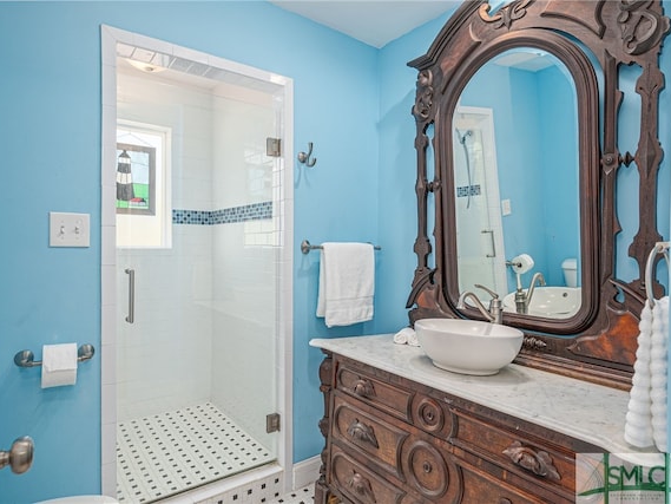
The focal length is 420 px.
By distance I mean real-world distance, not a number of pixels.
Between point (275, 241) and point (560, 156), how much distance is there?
4.46ft

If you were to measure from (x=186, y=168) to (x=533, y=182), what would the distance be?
6.69ft

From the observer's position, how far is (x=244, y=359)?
101 inches

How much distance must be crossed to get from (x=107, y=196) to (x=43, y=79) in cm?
47

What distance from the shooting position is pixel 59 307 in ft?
5.03

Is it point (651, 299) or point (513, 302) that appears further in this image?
point (513, 302)

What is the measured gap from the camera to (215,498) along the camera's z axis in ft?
6.34

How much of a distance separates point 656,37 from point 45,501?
256 centimetres

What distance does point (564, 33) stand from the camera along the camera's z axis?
1585 mm

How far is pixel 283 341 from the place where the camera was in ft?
7.13

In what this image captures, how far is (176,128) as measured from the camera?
263cm

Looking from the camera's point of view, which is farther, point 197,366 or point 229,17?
point 197,366

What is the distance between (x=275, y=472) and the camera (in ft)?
7.01

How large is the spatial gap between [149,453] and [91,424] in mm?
896

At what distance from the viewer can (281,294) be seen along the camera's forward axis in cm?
218

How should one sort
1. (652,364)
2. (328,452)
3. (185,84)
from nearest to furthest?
(652,364)
(328,452)
(185,84)

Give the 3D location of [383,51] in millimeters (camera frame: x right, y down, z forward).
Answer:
(284, -1189, 2476)

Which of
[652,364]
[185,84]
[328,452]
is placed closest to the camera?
[652,364]

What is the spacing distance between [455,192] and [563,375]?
0.90 meters

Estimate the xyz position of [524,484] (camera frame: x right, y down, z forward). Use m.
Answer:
(0.53, 0.66, 1.19)

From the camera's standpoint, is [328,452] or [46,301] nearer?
[46,301]

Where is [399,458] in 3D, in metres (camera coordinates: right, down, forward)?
(0.24, 0.78, 1.58)

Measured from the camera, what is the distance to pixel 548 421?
1.13 meters
